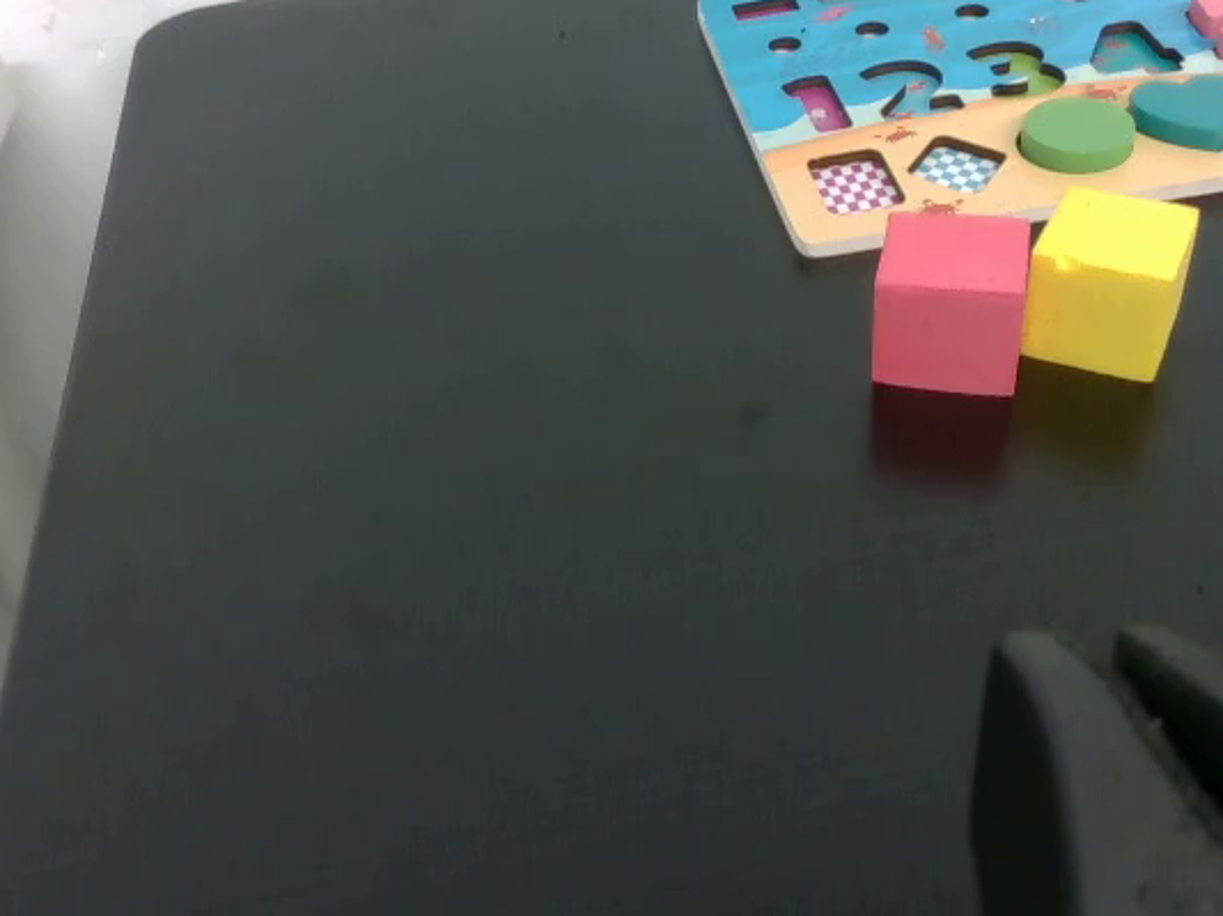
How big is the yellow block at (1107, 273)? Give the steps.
Real span ~ 5.1 cm
Edges: (1086, 367), (1125, 195)
Apparent span = sqrt((1125 - 1086)**2 + (367 - 195)**2) = 176 px
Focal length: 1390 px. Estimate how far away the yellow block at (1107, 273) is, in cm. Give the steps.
Distance = focal length * real span / apparent span = 1390 * 5.1 / 176 = 40.3 cm
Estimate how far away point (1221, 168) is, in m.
0.465
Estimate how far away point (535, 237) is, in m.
0.485
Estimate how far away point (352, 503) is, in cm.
39.2
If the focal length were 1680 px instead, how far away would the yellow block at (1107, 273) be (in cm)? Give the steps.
Distance = focal length * real span / apparent span = 1680 * 5.1 / 176 = 48.7 cm
